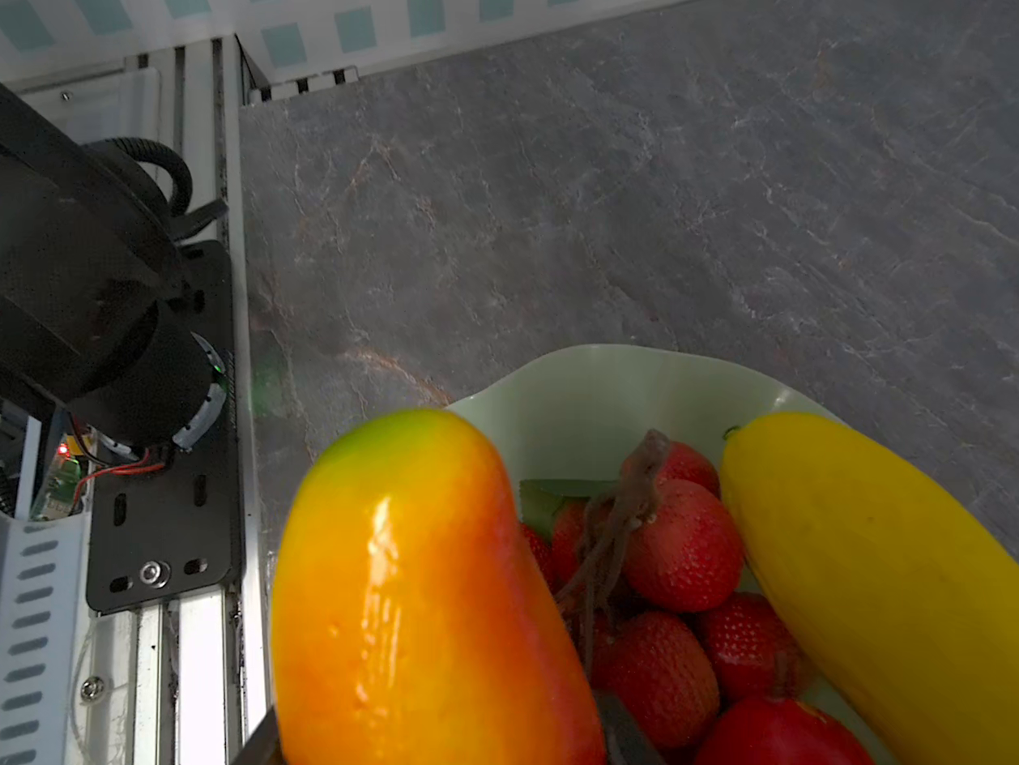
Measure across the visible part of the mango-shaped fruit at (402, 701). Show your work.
True size ≈ 4.3 cm
Edge pixels: (282, 745), (569, 641)
Apparent size = √((569 − 282)² + (745 − 641)²) = 305 px
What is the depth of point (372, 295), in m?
0.322
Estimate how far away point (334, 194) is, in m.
0.358
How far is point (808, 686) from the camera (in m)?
0.168
